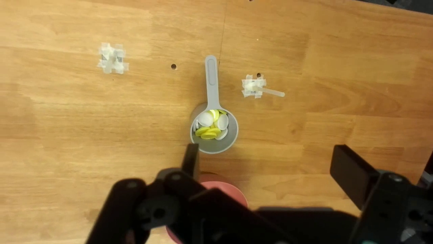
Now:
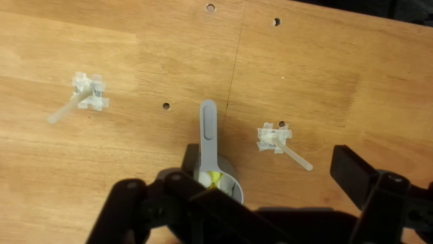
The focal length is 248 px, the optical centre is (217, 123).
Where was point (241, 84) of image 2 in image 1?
[228, 46]
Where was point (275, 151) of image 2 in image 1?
[255, 97]
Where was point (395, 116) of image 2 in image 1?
[333, 64]
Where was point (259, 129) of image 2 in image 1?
[243, 80]
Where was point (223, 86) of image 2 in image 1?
[215, 48]
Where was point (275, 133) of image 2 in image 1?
[254, 82]
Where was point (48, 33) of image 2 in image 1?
[78, 12]
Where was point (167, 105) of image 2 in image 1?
[174, 65]
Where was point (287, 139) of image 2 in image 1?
[263, 86]
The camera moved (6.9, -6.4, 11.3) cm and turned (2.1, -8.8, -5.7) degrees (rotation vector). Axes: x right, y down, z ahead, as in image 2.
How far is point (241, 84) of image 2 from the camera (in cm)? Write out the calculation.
In image 1: (228, 46)
Lens distortion: small
With the camera's turn undone = (228, 46) rotated by (-2.1, 8.8, 5.7) degrees = (274, 58)
Disparity in x = 274 - 241 = 33 px
Pixels from centre = 274 - 217 = 57 px
Depth = (focal length * move right - pixels from centre * move ahead) / disparity = (248 * 6.9 - 57 * 11.3) / 33 = (1711.2 - 644.1) / 33 = 1067.1 / 33 = 32.3 cm
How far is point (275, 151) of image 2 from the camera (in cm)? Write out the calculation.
In image 1: (255, 97)
Lens distortion: small
With the camera's turn undone = (255, 97) rotated by (-2.1, 8.8, 5.7) degrees = (297, 111)
Disparity in y = 111 - 151 = -40 px
Pixels from centre = 111 - 123 = -12 px
Depth = (focal length * move down - pixels from centre * move ahead) / disparity = (248 * (-6.4) - (-12) * 11.3) / (-40) = (-1587.2 - (-135.6)) / (-40) = -1451.6 / (-40) = 36.3 cm
